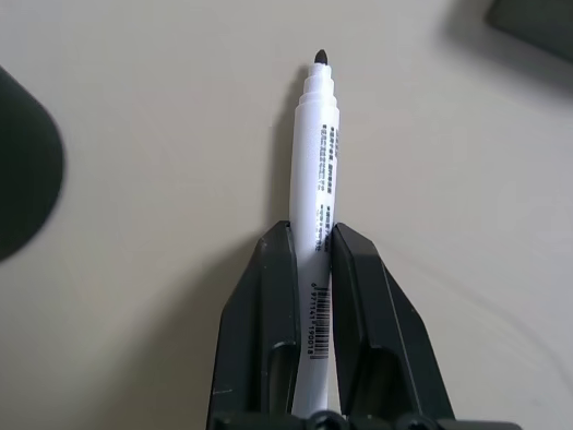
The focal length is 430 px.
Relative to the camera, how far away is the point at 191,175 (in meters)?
0.14

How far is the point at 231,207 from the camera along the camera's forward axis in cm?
13.6

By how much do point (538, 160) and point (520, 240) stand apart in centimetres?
2.7

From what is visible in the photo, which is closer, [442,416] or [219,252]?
[442,416]

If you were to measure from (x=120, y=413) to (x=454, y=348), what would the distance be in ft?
0.34

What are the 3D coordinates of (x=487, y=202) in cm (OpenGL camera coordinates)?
(6.4, 0.4, -14.0)

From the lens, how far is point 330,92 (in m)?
0.13

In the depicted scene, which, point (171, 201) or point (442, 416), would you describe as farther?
point (171, 201)

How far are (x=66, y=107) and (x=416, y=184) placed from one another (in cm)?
11.6

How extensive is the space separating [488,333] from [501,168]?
5.3 cm

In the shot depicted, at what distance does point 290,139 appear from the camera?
0.460 feet

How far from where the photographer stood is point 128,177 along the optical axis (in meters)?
0.14

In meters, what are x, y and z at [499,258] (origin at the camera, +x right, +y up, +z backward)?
(0.067, -0.014, -0.138)

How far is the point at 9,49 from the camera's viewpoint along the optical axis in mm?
140

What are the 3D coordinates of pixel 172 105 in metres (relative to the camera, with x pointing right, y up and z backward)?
(-0.037, 0.036, -0.139)

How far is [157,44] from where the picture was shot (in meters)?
0.14

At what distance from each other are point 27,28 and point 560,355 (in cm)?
20.1

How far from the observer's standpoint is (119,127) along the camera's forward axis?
13.7cm

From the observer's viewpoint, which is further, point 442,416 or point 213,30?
point 213,30

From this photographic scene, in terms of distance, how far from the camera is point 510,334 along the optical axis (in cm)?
13.5

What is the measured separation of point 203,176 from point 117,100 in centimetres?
3.8
